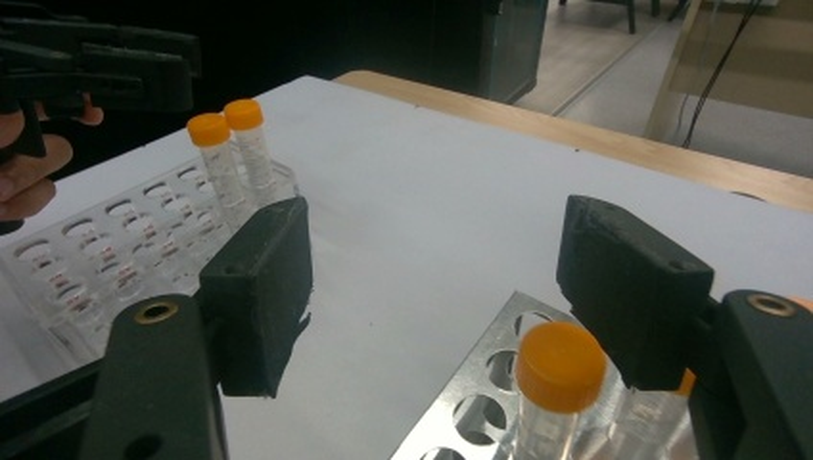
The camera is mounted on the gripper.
The orange cap at 560,357 is approximately 21 millimeters in width.
Looking through the camera, the orange cap at 560,357 is about 102 millimeters away.
